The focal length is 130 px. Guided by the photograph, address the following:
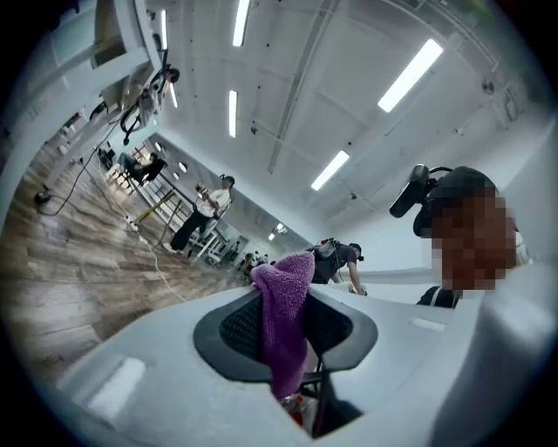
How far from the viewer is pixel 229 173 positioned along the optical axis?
12.330 feet

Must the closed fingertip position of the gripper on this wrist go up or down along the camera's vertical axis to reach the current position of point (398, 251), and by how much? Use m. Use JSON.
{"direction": "down", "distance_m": 0.419}

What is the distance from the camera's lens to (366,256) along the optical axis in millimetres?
2150

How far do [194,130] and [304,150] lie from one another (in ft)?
13.708

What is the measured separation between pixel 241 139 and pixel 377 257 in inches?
174.46

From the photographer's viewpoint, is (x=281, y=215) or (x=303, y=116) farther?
(x=281, y=215)

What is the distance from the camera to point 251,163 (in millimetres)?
4069

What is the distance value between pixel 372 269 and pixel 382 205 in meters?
1.544

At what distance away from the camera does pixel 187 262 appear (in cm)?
179.2

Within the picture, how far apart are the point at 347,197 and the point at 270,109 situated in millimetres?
2834

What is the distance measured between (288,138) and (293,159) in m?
0.554

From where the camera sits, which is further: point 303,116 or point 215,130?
point 215,130

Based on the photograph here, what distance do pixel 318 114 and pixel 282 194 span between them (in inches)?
94.81

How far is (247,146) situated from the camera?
3.627m

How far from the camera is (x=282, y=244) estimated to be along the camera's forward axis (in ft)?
17.568

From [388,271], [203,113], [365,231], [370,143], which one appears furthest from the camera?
[203,113]

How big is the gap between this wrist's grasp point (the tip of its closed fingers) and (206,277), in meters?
2.247

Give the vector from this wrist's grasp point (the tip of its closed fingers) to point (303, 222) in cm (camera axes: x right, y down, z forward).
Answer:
(69.5, 0.0, 384.4)

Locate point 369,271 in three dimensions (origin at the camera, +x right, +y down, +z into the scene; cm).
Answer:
(144.9, 84.4, 185.0)

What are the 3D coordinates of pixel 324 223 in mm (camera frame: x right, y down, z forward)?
(1428, 114, 4154)

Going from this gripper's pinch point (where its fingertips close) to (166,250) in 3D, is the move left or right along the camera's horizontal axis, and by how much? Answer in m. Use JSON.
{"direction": "left", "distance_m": 1.569}

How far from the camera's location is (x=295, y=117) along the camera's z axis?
2.334 metres

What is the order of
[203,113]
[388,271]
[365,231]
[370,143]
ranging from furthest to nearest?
[203,113] > [365,231] > [370,143] > [388,271]

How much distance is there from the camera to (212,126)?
3.503 meters

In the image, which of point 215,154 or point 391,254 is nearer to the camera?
point 391,254

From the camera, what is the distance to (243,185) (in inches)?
148.24

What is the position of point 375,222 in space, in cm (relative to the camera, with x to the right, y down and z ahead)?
(202.2, 3.8, 247.7)
